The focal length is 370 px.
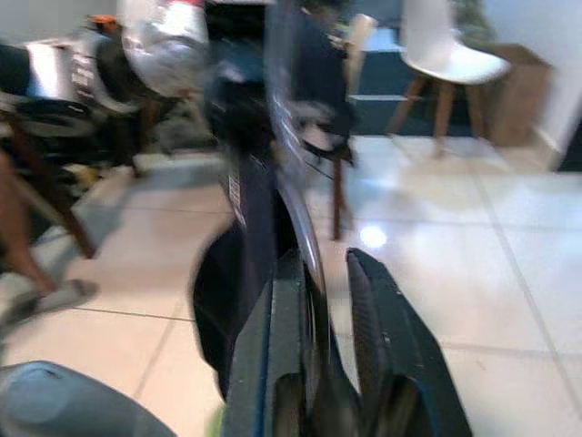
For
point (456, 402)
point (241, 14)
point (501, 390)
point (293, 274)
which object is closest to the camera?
point (456, 402)

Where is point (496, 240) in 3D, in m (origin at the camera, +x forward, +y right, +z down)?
(1.182, 0.666, 0.086)

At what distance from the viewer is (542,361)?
900 mm

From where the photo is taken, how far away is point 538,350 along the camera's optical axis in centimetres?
91.8

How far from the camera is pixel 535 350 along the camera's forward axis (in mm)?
917

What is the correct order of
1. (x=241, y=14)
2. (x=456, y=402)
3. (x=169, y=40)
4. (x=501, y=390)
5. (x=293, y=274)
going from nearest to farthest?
(x=456, y=402) < (x=293, y=274) < (x=241, y=14) < (x=169, y=40) < (x=501, y=390)

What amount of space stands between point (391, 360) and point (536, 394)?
104.1 cm

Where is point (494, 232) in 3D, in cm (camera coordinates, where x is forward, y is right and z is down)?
(121.3, 67.4, 6.1)

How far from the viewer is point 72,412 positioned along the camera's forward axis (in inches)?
13.97

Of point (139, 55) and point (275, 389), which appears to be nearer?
point (275, 389)

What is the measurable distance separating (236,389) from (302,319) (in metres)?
0.019

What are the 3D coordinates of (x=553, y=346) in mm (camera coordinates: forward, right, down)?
(922, 661, 333)

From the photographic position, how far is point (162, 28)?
0.260 metres

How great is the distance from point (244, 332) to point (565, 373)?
3.635 ft

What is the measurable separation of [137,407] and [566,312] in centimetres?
106.4

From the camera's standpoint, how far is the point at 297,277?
0.088 m

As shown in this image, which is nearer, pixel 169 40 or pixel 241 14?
pixel 241 14

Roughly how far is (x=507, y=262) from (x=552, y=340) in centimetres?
25.1

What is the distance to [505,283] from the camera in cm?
105.3

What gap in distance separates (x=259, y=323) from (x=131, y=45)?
265 mm

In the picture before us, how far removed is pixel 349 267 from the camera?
100mm

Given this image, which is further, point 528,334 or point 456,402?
point 528,334

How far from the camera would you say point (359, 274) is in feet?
0.304
